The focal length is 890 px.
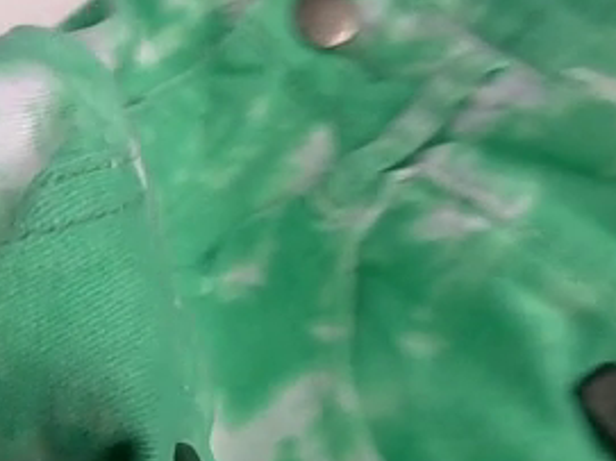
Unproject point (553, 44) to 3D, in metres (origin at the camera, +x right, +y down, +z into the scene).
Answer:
(0.055, -0.042, 0.224)

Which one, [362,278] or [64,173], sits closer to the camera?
[64,173]

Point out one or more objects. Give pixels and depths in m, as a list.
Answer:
- cloth (342, 237): 0.213 m

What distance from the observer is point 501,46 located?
0.726 feet

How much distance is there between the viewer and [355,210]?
8.43 inches

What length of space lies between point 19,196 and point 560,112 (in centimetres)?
14.6

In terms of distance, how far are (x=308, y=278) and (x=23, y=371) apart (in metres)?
0.109

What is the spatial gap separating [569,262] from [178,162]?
99 millimetres

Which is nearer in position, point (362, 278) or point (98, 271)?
point (98, 271)

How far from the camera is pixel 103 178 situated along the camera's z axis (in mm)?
122

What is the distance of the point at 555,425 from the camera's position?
20.8 centimetres

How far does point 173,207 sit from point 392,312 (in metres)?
0.063

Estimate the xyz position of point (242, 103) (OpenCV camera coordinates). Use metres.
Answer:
(-0.015, -0.026, 0.194)

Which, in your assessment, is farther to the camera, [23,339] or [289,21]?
[289,21]

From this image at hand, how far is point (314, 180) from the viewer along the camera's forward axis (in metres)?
0.210

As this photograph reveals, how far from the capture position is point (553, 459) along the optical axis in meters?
0.207

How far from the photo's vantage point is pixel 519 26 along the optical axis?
0.729ft

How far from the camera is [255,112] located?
19.6 cm
